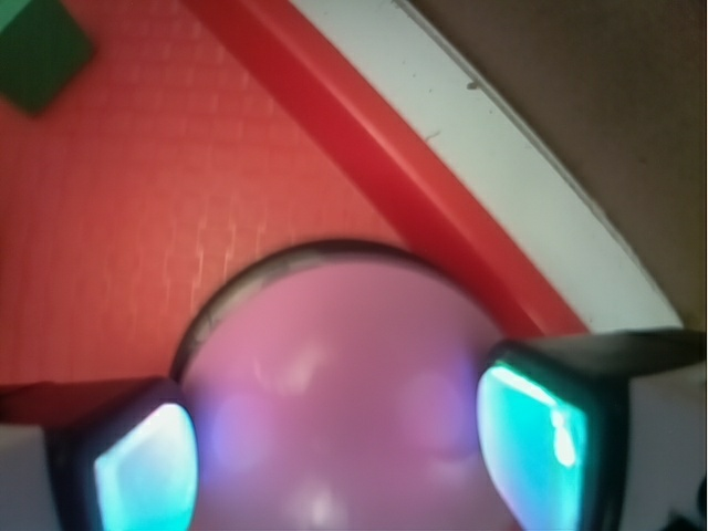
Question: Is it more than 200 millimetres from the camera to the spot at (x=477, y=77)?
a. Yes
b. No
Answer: b

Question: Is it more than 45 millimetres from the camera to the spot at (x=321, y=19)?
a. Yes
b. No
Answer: a

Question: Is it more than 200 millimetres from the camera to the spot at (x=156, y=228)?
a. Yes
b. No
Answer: b

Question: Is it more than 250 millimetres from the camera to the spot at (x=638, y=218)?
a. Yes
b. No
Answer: b

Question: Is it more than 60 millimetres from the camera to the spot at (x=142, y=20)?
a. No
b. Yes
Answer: b

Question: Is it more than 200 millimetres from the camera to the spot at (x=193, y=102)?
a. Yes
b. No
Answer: b

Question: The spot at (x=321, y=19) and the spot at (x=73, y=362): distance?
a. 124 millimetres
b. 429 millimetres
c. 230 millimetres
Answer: a

